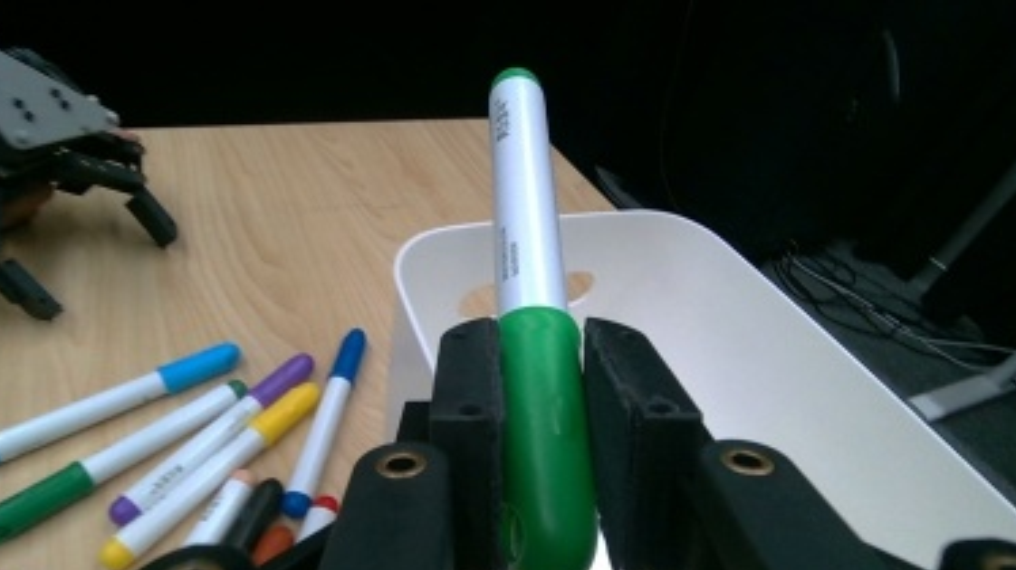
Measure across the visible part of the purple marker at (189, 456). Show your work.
Real size ≈ 13.0 cm
Endpoints: (112, 520), (310, 358)
Size in the image = √((310 - 112)² + (520 - 358)²) = 256 px
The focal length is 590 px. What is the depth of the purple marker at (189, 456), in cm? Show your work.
Depth = focal length × real size / size in the image = 590 × 13.0 / 256 = 30.0 cm
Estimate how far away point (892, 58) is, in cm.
129.9
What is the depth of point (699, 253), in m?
0.298
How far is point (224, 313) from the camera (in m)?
0.397
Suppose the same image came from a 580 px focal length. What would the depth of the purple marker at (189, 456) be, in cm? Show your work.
Depth = focal length × real size / size in the image = 580 × 13.0 / 256 = 29.5 cm
